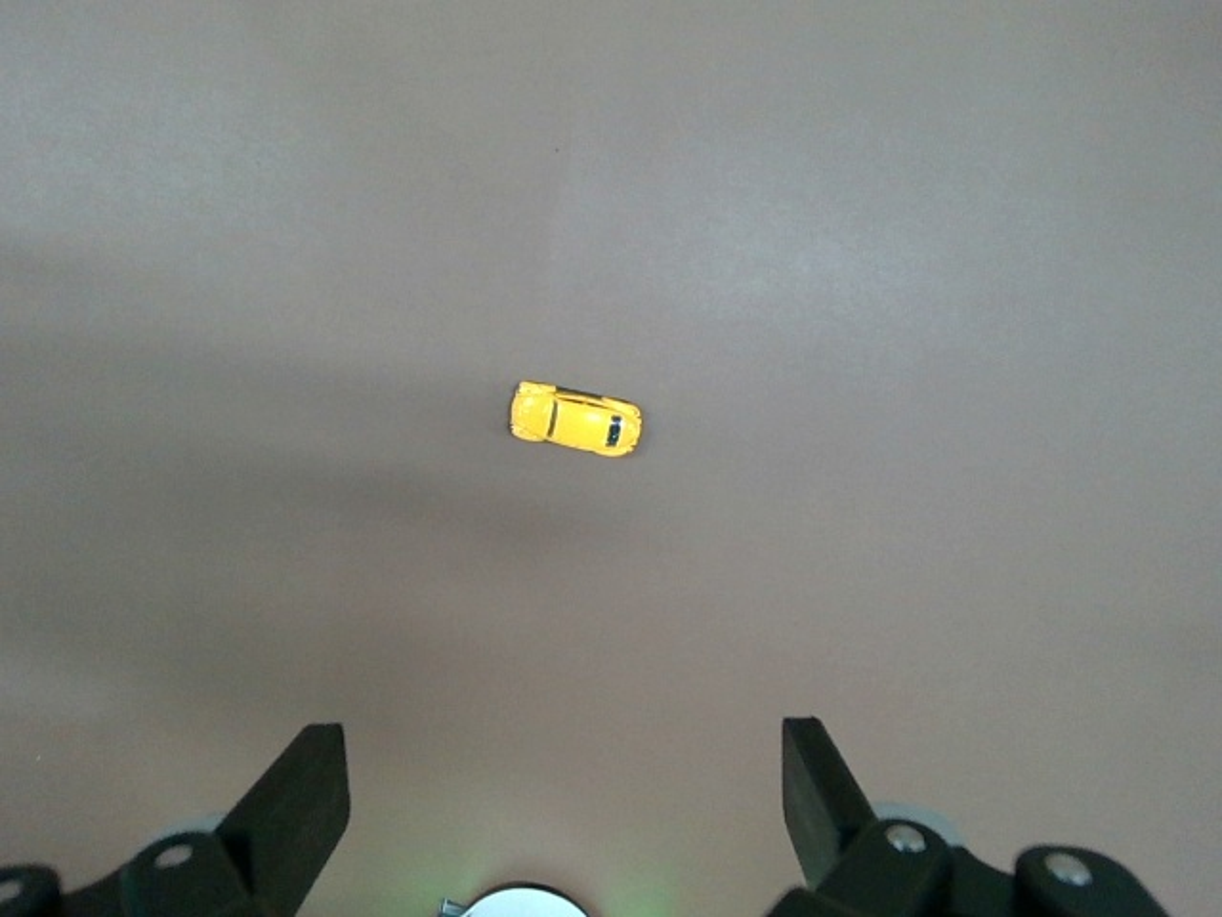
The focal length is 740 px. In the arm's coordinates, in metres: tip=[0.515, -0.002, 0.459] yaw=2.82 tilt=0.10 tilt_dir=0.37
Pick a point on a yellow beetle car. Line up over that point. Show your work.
Yellow beetle car: at (600, 425)
Going straight down, the gripper lands at: (638, 438)
Error right in the image ≈ -0.029 m
Error up in the image ≈ 0.012 m
Image right, in the arm's axes = (cos(yaw), sin(yaw)) = (cos(2.82), sin(2.82)) = (-0.949, 0.316)
Image up, in the arm's axes = (-sin(yaw), cos(yaw)) = (-0.316, -0.949)
Move = error right * image right + error up * image up = -0.029 * (-0.949, 0.316) + 0.012 * (-0.316, -0.949) = (0.024, -0.021) m
New position = tip + move = (0.515, -0.002) + (0.024, -0.021) = (0.539, -0.023) m
Length of the move = sqrt(0.024^2 + (-0.021)^2) = 0.032 m
Lined up before the move (within 0.02 m)? 0.032 >= 0.02, so no
